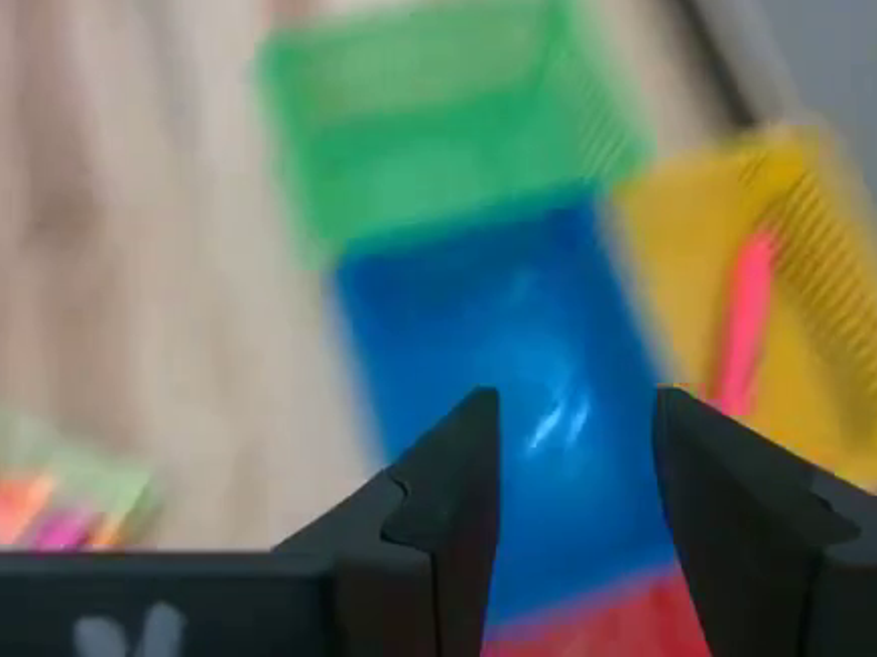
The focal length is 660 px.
- If a grasp were aimed at the exact centre of this view, on which side of the pink marker at (750, 273) would the gripper close, left or right?
- left
- Which way should the wrist camera pan, left or right, to bring the yellow basket at (863, 404) to the middle of the image?
- right
